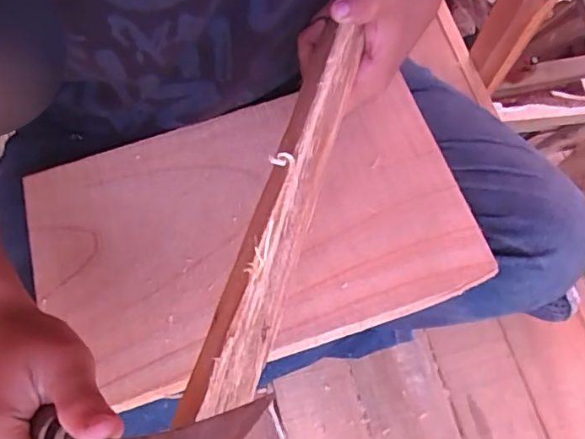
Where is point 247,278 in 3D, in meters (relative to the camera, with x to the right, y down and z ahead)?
(-0.018, 0.024, 0.217)

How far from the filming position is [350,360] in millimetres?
611

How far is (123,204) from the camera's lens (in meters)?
0.429

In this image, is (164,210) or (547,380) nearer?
(164,210)

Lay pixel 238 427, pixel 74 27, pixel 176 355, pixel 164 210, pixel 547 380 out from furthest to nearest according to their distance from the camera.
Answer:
pixel 547 380 → pixel 164 210 → pixel 176 355 → pixel 74 27 → pixel 238 427

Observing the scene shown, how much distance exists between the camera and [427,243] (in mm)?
392

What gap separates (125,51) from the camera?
0.329 metres

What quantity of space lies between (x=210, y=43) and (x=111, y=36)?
8.7 centimetres

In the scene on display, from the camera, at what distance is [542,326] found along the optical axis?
2.001 feet

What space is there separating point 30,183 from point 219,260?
0.181m

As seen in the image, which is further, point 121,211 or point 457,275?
point 121,211

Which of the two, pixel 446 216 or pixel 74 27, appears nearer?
pixel 74 27

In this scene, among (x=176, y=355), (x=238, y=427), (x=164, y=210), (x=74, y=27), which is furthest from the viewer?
(x=164, y=210)

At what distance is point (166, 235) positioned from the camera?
0.413 metres

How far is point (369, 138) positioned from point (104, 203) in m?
0.220

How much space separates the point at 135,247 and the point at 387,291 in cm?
19.1

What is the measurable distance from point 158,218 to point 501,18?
1.576 ft

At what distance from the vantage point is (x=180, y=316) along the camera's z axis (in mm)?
384

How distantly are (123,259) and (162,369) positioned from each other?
0.299 feet

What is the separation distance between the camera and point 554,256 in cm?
40.4

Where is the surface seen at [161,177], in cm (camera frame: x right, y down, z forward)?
(-10.7, -3.4, 43.7)

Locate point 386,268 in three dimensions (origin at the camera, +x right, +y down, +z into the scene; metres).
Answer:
(0.067, 0.035, 0.386)

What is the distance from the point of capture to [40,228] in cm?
42.2
